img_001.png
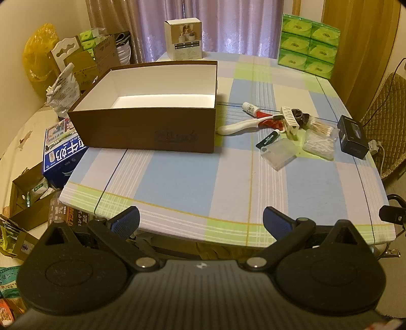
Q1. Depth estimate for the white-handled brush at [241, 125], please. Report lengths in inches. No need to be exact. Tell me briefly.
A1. That's 17 inches.

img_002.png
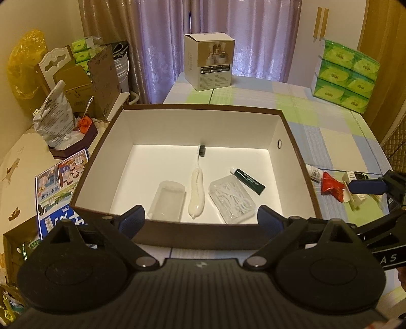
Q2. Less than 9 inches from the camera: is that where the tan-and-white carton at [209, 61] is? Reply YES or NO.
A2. NO.

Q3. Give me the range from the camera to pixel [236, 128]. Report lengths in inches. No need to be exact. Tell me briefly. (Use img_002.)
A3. 16 inches or so.

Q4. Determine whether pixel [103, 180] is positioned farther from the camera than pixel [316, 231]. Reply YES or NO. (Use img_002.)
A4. YES.

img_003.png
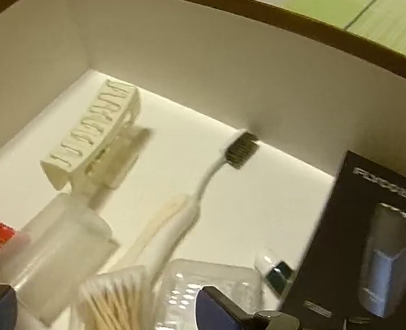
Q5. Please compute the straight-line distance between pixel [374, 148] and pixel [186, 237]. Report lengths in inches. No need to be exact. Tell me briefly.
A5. Somewhere around 5 inches.

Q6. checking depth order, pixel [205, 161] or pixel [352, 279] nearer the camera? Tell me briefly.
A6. Pixel [352, 279] is in front.

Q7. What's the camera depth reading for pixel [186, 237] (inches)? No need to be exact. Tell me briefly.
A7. The camera is 10 inches from pixel [186, 237].

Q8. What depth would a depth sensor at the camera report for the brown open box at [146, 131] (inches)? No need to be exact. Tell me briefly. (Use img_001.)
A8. Looks like 15 inches.

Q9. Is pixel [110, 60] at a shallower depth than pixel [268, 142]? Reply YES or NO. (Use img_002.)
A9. NO.

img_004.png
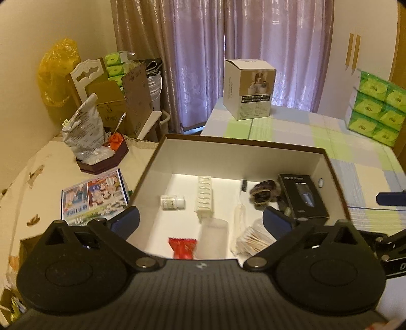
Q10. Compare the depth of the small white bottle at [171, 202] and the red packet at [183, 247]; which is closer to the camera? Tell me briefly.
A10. Should be the red packet.

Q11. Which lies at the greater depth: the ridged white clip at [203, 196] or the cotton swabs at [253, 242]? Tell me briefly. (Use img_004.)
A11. My answer is the ridged white clip.

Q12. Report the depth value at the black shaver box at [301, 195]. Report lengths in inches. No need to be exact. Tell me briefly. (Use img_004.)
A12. Somewhere near 13 inches.

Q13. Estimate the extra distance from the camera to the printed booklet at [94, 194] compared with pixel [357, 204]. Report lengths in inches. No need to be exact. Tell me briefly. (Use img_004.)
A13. Something like 5 inches.

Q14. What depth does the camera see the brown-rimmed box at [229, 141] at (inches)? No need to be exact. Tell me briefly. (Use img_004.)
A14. Looks like 14 inches.

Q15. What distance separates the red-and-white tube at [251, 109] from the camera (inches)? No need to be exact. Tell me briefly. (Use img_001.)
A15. Looks like 19 inches.

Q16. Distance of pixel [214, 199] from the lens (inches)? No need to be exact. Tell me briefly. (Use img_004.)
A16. It's roughly 15 inches from the lens.

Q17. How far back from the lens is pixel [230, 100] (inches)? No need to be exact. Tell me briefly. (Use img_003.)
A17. 12 inches.

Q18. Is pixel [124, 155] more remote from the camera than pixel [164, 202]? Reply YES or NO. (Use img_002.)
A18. YES.

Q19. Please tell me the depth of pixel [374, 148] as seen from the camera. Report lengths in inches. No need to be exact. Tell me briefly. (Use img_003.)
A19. About 9 inches from the camera.

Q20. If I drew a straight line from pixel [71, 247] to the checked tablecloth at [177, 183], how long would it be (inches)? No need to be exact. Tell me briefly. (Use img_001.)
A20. About 12 inches apart.

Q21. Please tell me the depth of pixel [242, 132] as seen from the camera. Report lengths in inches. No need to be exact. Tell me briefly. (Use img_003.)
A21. Around 12 inches.

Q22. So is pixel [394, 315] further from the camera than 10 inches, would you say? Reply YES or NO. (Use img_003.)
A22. NO.

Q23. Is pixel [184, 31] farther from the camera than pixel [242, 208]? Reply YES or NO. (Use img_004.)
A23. YES.

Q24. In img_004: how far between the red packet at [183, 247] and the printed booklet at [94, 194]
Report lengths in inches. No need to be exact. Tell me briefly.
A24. approx 13 inches

